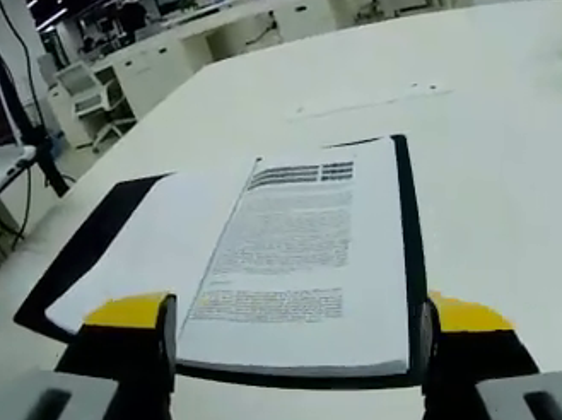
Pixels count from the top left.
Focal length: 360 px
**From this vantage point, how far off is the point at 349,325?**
0.249 m

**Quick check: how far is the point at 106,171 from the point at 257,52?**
0.671 m

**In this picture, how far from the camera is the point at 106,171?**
0.672 m

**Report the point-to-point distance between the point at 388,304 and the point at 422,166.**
0.189 m

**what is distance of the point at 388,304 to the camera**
0.251 m

